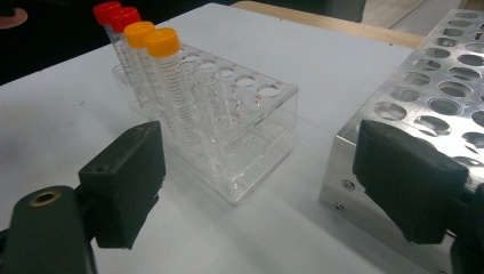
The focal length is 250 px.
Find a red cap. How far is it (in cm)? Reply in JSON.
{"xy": [124, 16], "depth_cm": 17.2}
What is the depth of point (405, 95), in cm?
16.6
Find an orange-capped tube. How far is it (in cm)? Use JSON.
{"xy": [162, 40], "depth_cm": 14.9}
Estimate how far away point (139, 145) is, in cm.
8.0
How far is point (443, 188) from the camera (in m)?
0.065
